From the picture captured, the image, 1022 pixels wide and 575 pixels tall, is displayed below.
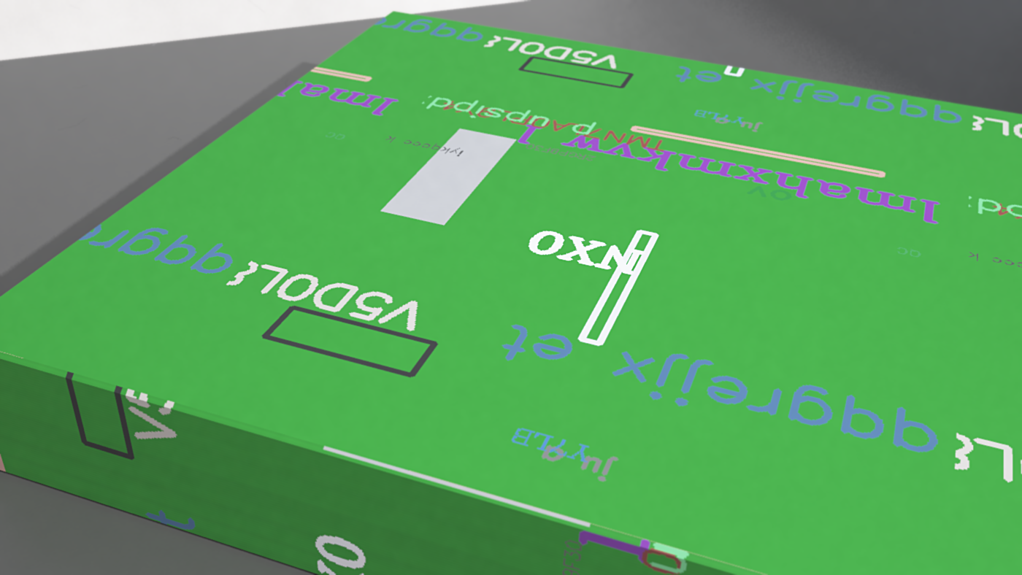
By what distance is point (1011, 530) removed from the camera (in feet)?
0.52

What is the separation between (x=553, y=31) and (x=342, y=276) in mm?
220

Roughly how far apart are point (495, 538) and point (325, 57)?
0.25 m

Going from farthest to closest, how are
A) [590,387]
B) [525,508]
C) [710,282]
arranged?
[710,282]
[590,387]
[525,508]

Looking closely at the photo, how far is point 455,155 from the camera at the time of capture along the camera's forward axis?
25.2 centimetres

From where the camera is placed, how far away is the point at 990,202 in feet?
0.79

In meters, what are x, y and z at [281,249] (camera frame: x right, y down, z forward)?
(-0.045, -0.008, 0.216)

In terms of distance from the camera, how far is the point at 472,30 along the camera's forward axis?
1.043 ft

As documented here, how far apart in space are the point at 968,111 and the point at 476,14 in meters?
0.20

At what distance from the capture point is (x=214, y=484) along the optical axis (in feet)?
0.60

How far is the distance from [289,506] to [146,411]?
2.8 cm

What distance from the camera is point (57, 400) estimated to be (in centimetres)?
18.7

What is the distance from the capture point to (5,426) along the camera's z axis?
0.20 meters

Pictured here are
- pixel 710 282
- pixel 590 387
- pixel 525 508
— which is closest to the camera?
pixel 525 508

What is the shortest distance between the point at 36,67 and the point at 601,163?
8.42 inches

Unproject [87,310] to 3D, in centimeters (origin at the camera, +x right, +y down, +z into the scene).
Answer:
(-7.6, 0.4, 19.7)

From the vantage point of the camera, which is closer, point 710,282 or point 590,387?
point 590,387

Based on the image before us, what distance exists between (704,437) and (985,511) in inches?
1.67

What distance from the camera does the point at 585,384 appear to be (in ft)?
0.60

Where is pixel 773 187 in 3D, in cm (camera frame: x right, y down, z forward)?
(5.8, -2.2, 24.4)

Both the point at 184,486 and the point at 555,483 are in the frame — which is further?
the point at 184,486

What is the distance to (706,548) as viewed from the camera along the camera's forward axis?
15.5 centimetres
